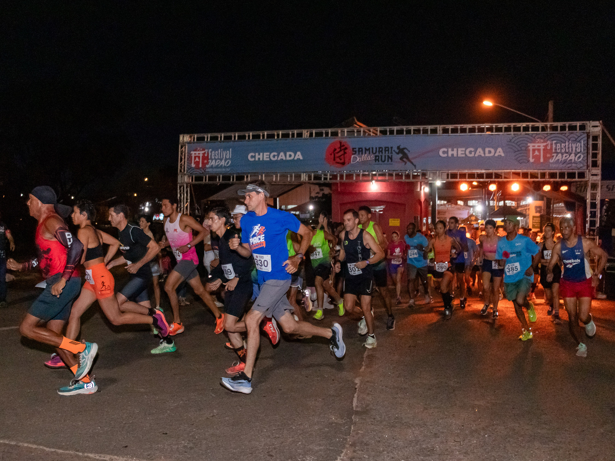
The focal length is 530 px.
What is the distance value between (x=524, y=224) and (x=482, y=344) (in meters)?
24.4

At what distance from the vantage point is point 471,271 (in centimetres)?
1313

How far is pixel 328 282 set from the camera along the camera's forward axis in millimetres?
9407

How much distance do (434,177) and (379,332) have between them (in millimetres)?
6223

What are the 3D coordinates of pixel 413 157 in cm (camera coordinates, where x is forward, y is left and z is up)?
(1316, -265, 181)

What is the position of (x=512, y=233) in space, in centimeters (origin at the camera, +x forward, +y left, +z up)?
(820, -319, -4)

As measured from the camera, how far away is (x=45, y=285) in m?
5.25

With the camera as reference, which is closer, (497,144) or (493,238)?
(493,238)

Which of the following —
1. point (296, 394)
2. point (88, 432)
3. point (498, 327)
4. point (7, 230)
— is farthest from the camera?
point (7, 230)

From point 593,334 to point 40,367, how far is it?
23.4ft

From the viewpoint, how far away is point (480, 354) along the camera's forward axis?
6.76 meters

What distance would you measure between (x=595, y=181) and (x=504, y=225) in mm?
5457

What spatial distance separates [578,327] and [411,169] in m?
6.86

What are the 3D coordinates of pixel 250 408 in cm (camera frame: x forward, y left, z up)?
(473, 51, -160)

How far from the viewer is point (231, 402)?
4.88 meters

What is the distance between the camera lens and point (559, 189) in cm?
1565

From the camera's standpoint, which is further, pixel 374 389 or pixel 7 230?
pixel 7 230

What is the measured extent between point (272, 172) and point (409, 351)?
7.99 metres

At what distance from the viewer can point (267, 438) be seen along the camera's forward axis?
4062mm

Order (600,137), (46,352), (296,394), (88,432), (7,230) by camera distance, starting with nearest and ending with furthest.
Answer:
(88,432), (296,394), (46,352), (7,230), (600,137)

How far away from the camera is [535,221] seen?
69.9 ft

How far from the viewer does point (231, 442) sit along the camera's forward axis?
3.99 meters

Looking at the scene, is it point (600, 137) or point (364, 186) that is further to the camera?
point (364, 186)
